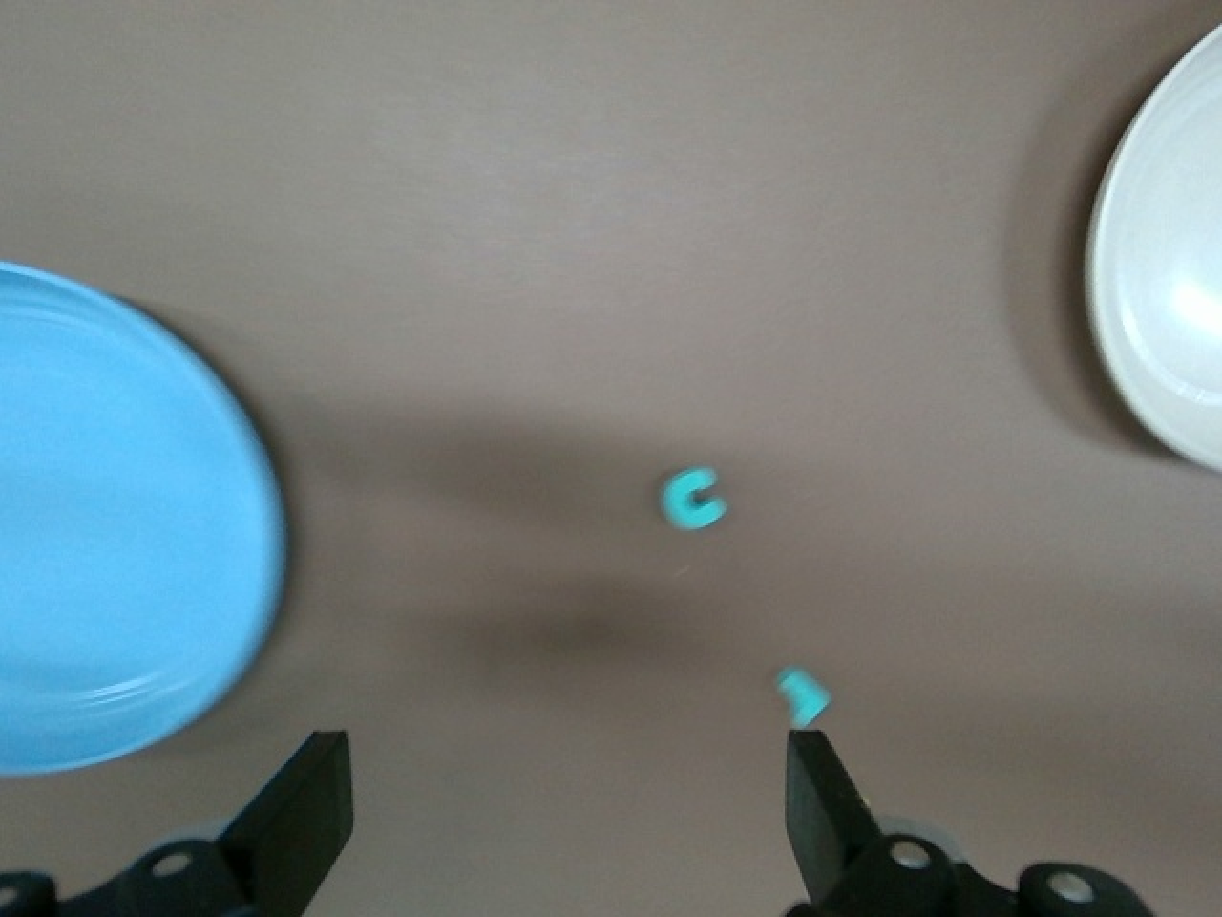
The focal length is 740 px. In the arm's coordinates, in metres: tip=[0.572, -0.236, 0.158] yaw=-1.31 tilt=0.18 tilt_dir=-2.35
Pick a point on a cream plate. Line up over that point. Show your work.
Cream plate: at (1165, 251)
Going straight down, the gripper lands at: (558, 519)
Error right in the image: about 0.266 m
Error up in the image: about 0.109 m
Image right, in the arm's axes = (cos(yaw), sin(yaw)) = (cos(-1.31), sin(-1.31)) = (0.258, -0.966)
Image up, in the arm's axes = (-sin(yaw), cos(yaw)) = (0.966, 0.258)
Move = error right * image right + error up * image up = 0.266 * (0.258, -0.966) + 0.109 * (0.966, 0.258) = (0.174, -0.229) m
Target = tip + move = (0.572, -0.236) + (0.174, -0.229) = (0.746, -0.465) m
Length of the move = sqrt(0.174^2 + (-0.229)^2) = 0.288 m
Lined up to begin with (within 0.02 m)? 0.288 >= 0.02, so no
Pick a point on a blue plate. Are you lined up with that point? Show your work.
Blue plate: at (115, 518)
Going straight down, the gripper lands at: (558, 519)
Error right in the image: about -0.180 m
Error up in the image: about 0.012 m
Image right, in the arm's axes = (cos(yaw), sin(yaw)) = (cos(-1.31), sin(-1.31)) = (0.258, -0.966)
Image up, in the arm's axes = (-sin(yaw), cos(yaw)) = (0.966, 0.258)
Move = error right * image right + error up * image up = -0.180 * (0.258, -0.966) + 0.012 * (0.966, 0.258) = (-0.035, 0.177) m
Target = tip + move = (0.572, -0.236) + (-0.035, 0.177) = (0.537, -0.059) m
Length of the move = sqrt((-0.035)^2 + 0.177^2) = 0.180 m
Lined up (within 0.02 m)? 0.180 >= 0.02, so no
